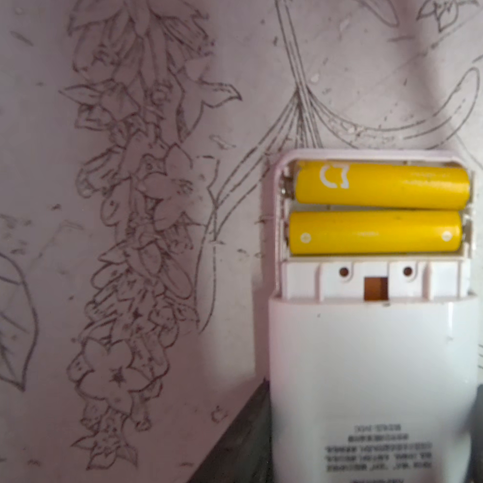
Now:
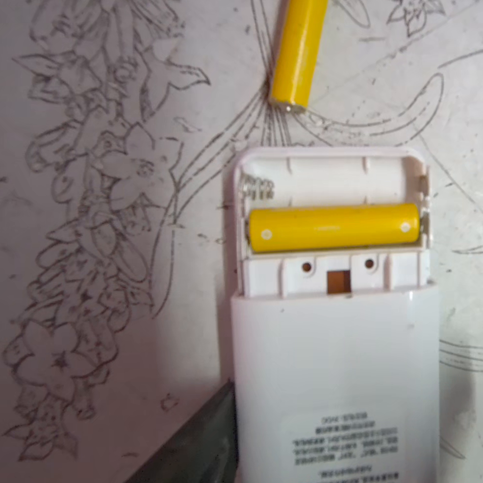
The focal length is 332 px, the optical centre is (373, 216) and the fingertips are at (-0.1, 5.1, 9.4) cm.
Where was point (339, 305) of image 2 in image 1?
[375, 312]
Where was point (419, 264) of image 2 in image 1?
[459, 274]
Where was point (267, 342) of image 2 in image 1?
[303, 347]
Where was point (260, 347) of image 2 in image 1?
[295, 352]
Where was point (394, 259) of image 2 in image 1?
[434, 268]
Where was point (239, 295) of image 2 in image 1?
[276, 297]
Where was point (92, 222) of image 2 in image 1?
[138, 243]
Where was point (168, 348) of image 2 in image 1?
[215, 362]
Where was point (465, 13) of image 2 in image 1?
out of view
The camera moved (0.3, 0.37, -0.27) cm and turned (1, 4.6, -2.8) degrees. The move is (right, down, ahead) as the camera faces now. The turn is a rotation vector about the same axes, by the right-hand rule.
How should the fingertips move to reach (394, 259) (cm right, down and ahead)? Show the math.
Match in image 1: (434, 268)
Lens distortion: small
Without the rotation = (434, 268) rotated by (-1, -4.6, 2.8) degrees = (404, 276)
Shift in y = 276 - 259 = 17 px
Pixels from centre = 276 - 216 = 60 px
Depth = (focal length * move down - pixels from centre * move ahead) / shift = (332 * 0.37 - 60 * (-0.27)) / 17 = (122.84 - (-16.2)) / 17 = 139.04 / 17 = 8.2 cm
Right of the camera = (x - centre x) * depth / focal length = (394 - 373) * 8.2 / 332 = 0.5 cm
Down from the camera = (y - centre y) * depth / focal length = (259 - 216) * 8.2 / 332 = 1.1 cm
From the fingertips = (right, down, depth) - fingertips = (0.5, 1.1, 8.2) - (-0.1, 5.1, 9.4) = (0.6, -4.0, -1.2) cm
Between the fingers? no
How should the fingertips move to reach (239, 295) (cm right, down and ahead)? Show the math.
Match in image 1: (276, 297)
Lens distortion: small
Without the rotation = (276, 297) rotated by (-1, -4.6, 2.8) degrees = (242, 300)
Shift in y = 300 - 295 = 5 px, too small to triangulate
Depth ≈ 8.5 cm
Right of the camera = (x - centre x) * depth / focal length = (239 - 373) * 8.5 / 332 = -3.4 cm
Down from the camera = (y - centre y) * depth / focal length = (295 - 216) * 8.5 / 332 = 2.0 cm
From the fingertips = (right, down, depth) - fingertips = (-3.4, 2.0, 8.5) - (-0.1, 5.1, 9.4) = (-3.3, -3.1, -0.9) cm
Between the fingers? no
